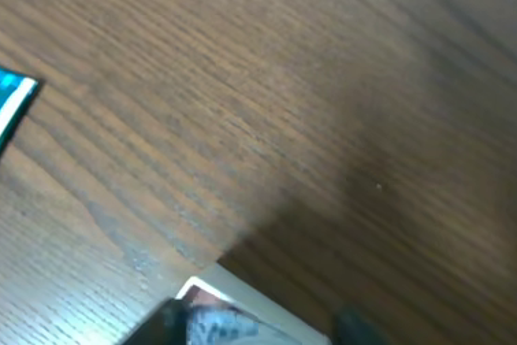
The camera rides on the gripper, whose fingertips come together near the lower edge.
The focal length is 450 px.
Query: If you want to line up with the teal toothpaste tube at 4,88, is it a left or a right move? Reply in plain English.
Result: Looks like left.
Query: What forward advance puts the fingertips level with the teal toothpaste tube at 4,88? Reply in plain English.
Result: 17cm forward.
